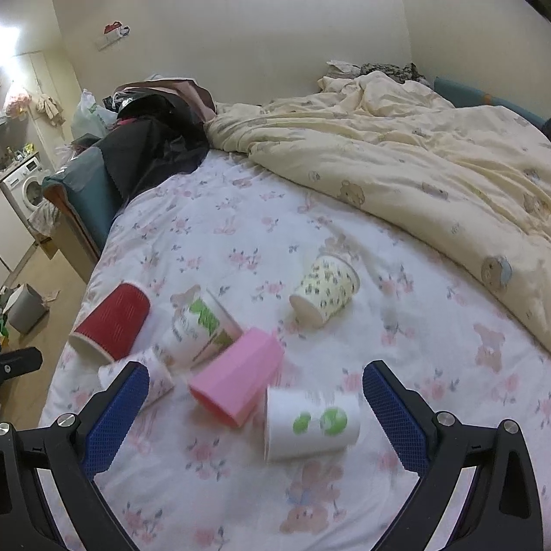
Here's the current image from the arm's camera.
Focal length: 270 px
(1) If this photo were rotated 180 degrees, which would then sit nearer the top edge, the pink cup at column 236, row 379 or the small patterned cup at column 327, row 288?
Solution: The pink cup.
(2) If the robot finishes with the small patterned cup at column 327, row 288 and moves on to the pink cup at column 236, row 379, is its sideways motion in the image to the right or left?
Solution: Left.
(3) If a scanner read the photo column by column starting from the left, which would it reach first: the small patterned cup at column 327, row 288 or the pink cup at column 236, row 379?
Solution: The pink cup.
